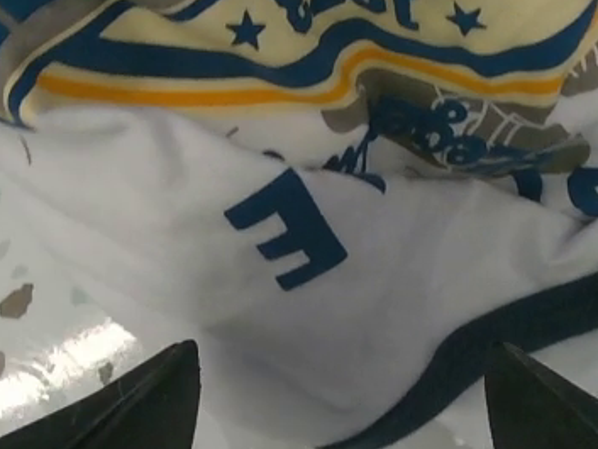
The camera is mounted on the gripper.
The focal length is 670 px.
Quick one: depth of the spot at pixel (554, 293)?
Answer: Around 0.185 metres
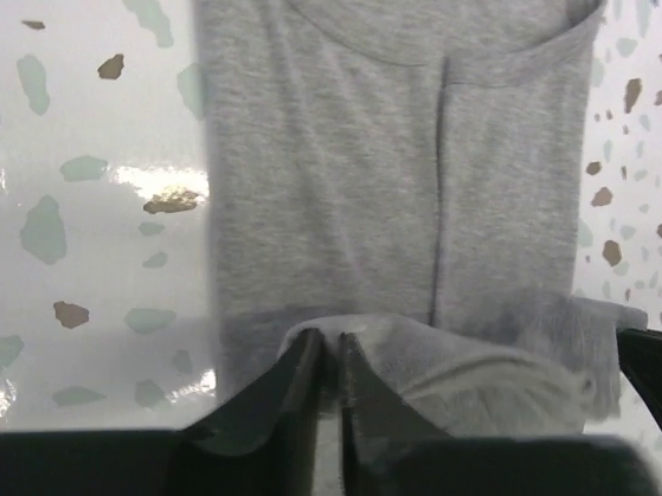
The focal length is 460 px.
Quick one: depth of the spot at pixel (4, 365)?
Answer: Around 0.153 metres
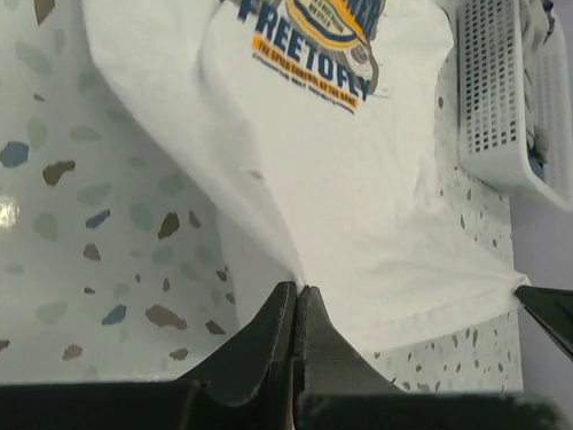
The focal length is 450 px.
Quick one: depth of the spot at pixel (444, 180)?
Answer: Around 0.596 metres
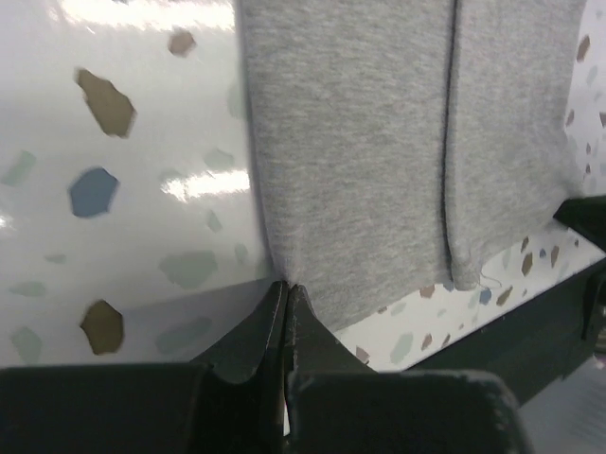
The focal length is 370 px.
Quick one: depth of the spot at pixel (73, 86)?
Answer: Around 0.098 metres
